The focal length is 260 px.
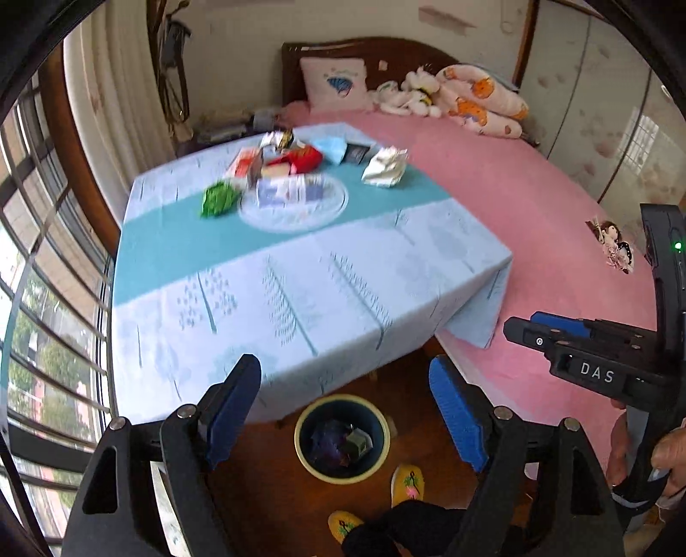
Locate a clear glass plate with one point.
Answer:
(295, 210)

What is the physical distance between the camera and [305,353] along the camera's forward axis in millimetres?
287

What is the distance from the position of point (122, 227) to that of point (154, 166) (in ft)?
1.62

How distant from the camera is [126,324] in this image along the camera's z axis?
0.28m

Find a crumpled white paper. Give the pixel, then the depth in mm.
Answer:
[384, 167], 447 mm

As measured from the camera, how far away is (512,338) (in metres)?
0.17

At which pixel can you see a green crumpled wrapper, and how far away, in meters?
(218, 199), 0.396 meters

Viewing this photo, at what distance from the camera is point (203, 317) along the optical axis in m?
0.30

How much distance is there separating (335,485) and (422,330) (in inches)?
26.39

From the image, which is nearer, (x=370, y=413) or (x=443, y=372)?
(x=443, y=372)

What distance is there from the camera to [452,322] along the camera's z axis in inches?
20.86

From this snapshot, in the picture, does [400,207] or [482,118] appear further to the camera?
[482,118]

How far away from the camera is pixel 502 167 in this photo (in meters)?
1.01

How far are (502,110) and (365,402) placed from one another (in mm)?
1924

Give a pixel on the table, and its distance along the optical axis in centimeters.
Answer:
(326, 300), 33.0 centimeters

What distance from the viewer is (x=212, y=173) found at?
506mm

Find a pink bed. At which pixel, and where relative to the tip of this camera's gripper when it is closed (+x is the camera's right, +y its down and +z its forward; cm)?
(536, 206), offset (79.9, -38.0, 69.8)

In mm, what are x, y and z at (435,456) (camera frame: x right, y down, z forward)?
(333, 592, 758)

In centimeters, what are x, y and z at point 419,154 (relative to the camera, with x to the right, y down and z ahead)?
(31.4, -54.6, 92.9)

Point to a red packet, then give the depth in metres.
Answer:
(306,159), 0.481 metres

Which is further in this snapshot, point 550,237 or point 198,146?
point 198,146

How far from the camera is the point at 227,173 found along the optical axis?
432 millimetres

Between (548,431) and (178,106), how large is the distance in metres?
1.42
